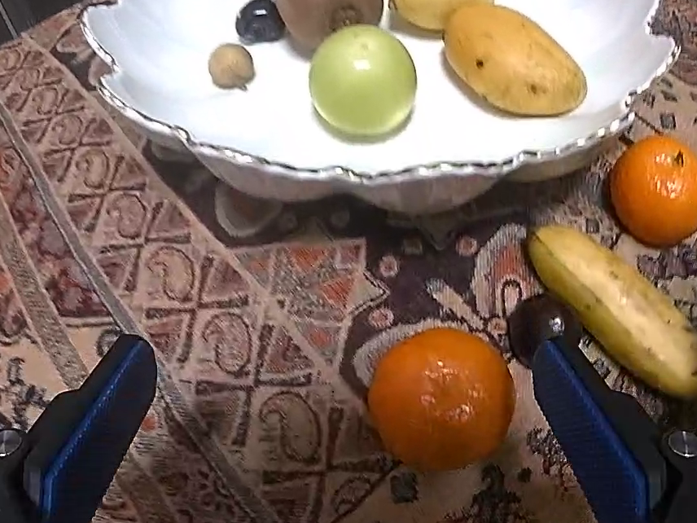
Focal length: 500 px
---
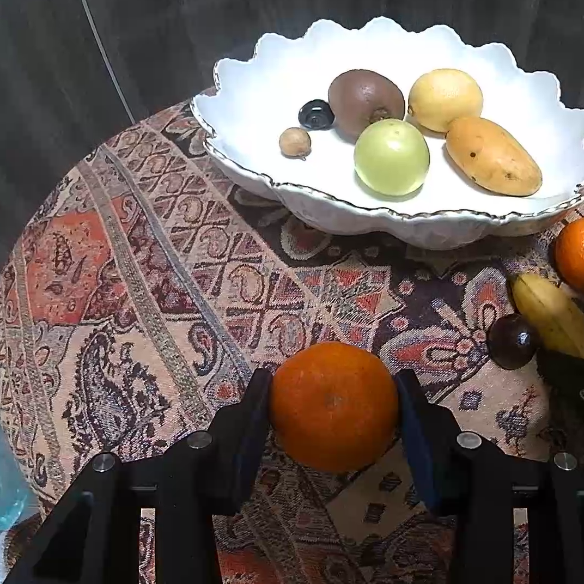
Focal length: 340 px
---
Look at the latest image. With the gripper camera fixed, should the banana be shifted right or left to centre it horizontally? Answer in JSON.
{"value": "left"}
